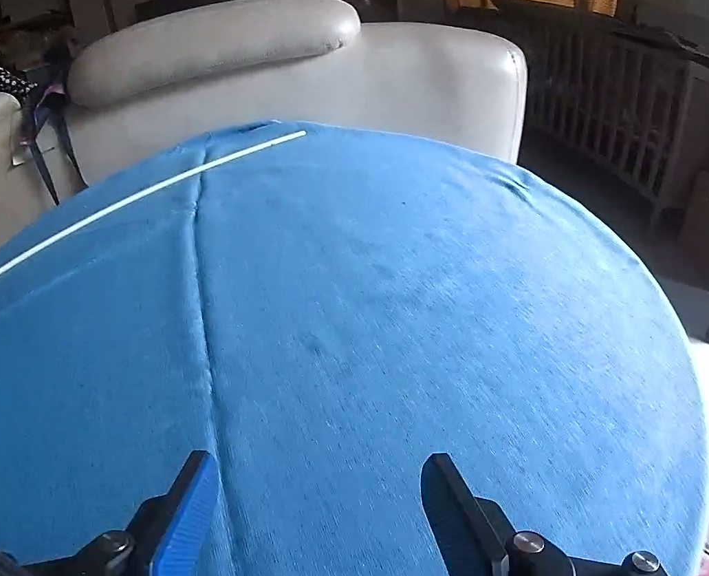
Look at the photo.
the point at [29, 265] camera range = 0.44 metres.
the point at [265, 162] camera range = 0.60 metres.
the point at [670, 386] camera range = 0.27 metres.
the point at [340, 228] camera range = 0.44 metres.
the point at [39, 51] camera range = 2.22 metres.
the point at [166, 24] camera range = 0.57 metres.
